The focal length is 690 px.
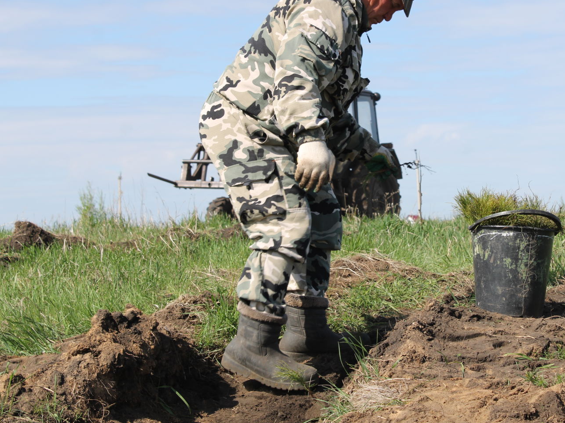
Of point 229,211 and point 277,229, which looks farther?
point 229,211

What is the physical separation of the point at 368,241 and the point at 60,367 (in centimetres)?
359

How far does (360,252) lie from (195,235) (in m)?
2.40

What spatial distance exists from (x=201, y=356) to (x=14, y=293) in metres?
1.62

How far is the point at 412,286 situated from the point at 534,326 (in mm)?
1185

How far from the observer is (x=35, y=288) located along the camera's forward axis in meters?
4.56

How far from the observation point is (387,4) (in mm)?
3344

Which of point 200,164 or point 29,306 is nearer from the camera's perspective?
point 29,306

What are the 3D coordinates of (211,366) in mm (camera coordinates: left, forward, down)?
(345, 3491, 765)

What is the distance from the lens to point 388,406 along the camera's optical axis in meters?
2.80

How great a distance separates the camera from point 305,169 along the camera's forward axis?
9.79ft

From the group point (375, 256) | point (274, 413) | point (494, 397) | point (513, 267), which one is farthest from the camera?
point (375, 256)

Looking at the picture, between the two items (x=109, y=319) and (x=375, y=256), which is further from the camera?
(x=375, y=256)

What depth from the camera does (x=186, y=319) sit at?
12.7 ft

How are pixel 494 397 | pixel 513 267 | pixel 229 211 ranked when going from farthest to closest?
pixel 229 211 → pixel 513 267 → pixel 494 397

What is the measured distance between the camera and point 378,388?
2.95 meters

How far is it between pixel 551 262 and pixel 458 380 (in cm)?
255

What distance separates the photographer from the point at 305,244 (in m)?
3.21

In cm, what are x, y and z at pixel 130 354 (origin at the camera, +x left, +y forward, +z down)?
(63, 298, 60)

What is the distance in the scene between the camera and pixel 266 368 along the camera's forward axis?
128 inches

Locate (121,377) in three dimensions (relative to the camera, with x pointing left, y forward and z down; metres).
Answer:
(0.66, 2.93, 0.68)

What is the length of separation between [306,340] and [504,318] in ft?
3.78

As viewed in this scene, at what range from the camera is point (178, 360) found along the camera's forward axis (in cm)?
324
